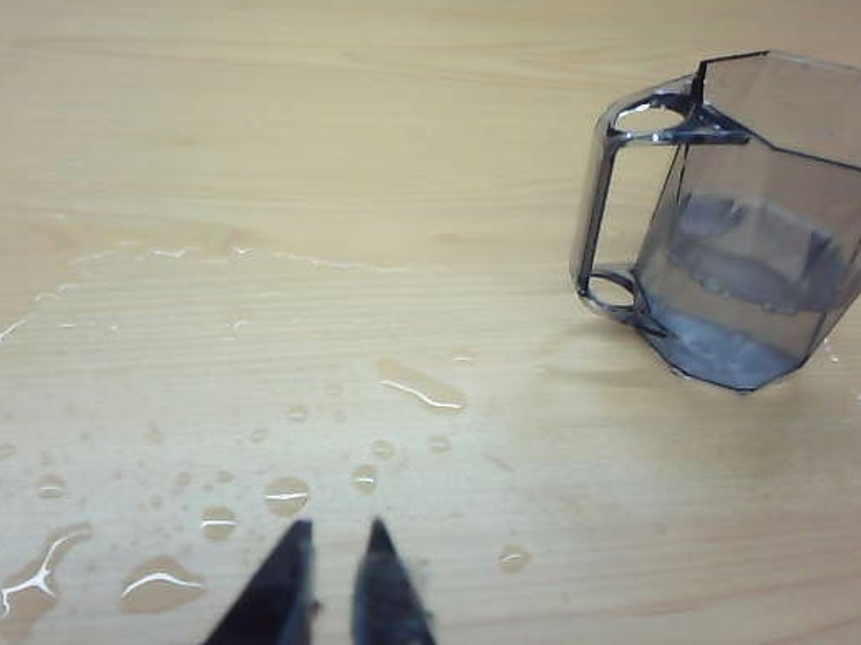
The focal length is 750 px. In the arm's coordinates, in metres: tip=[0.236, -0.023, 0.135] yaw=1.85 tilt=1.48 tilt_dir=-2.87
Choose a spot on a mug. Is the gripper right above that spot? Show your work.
Mug: at (773, 231)
Where the gripper would land: below the picture
Gap right in the picture ≈ 0.125 m
Gap up in the picture ≈ 0.146 m
Picture right, in the arm's axes = (cos(yaw), sin(yaw)) = (cos(1.85), sin(1.85)) = (-0.276, 0.961)
Picture up, in the arm's axes = (-sin(yaw), cos(yaw)) = (-0.961, -0.276)
Move = gap right × picture right + gap up × picture up = 0.125 × (-0.276, 0.961) + 0.146 × (-0.961, -0.276) = (-0.175, 0.080) m
Target = tip + move = (0.236, -0.023) + (-0.175, 0.080) = (0.061, 0.057) m
Distance to move = √((-0.175)² + 0.080²) = 0.192 m
Lined up (within 0.02 m)? 0.192 ≥ 0.02, so no
